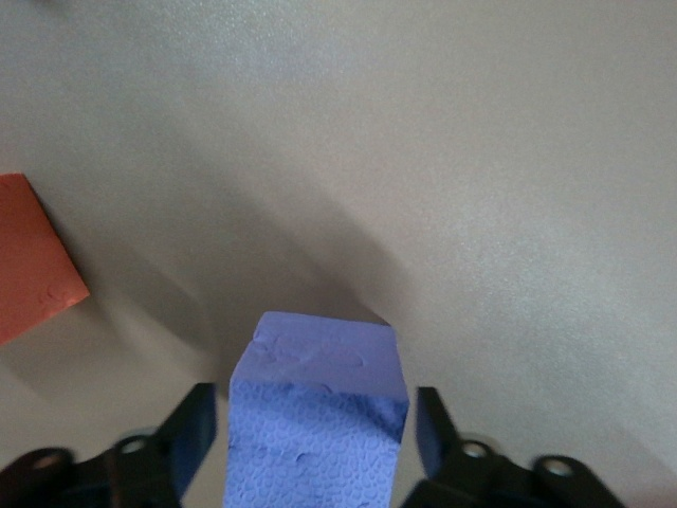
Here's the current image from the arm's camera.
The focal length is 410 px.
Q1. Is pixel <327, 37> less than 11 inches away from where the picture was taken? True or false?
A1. True

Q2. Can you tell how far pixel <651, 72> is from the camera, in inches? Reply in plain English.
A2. Close to 6.2 inches.

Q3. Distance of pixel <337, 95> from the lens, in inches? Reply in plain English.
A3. It's about 6.4 inches away.

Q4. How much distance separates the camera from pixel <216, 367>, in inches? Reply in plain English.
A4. Pixel <216, 367> sits about 7.7 inches away.

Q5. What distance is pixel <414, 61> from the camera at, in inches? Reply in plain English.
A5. 6.3 inches.

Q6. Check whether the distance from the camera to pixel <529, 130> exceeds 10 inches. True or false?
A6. False

